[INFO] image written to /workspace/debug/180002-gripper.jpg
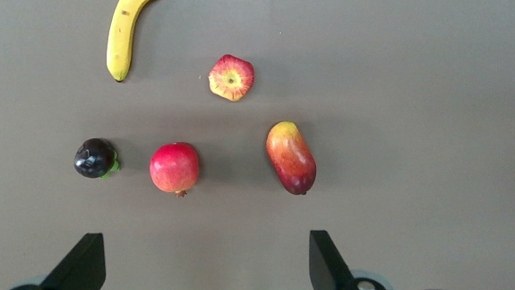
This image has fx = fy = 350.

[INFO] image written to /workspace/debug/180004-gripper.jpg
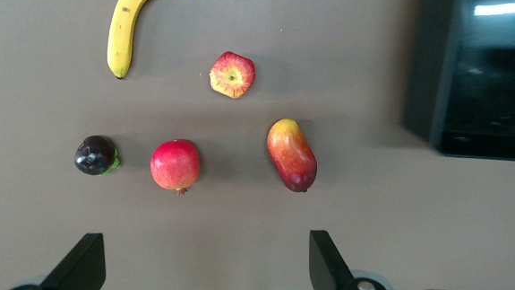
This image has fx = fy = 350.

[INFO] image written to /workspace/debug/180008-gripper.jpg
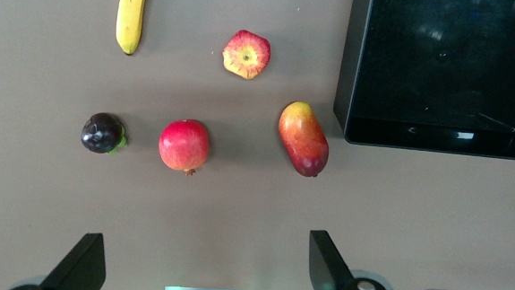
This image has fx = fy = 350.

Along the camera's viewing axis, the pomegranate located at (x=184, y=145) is 51.1 centimetres out.
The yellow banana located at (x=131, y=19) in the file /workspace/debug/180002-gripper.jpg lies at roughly 50.9 centimetres from the camera.
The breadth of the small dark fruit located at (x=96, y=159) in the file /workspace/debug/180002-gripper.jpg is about 5.9 centimetres.
